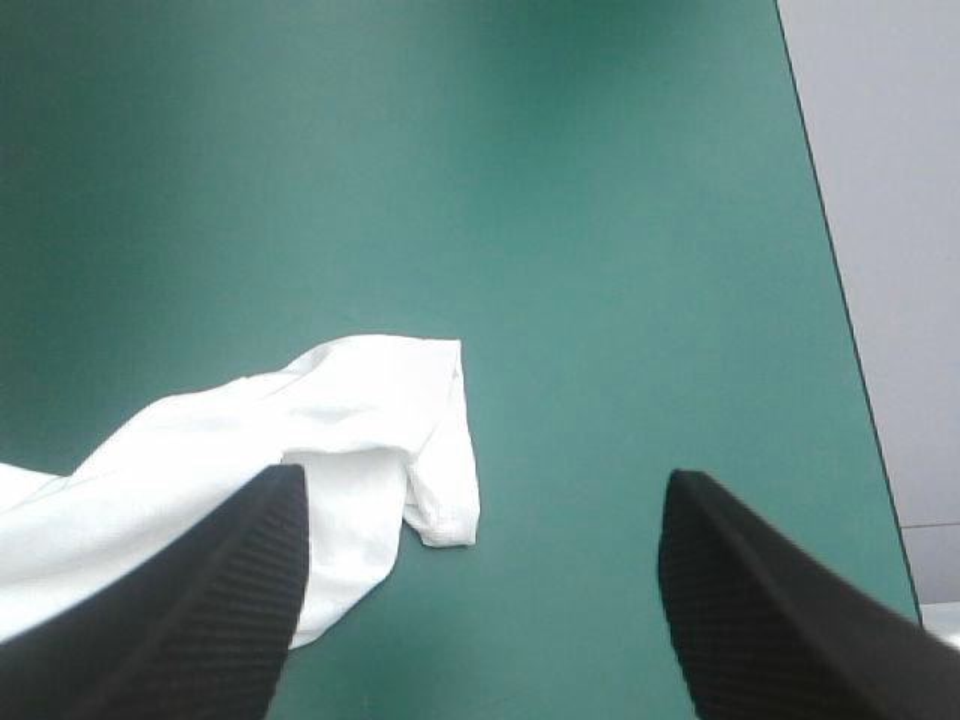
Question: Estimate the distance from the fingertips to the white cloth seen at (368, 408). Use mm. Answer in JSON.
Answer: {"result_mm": 239}

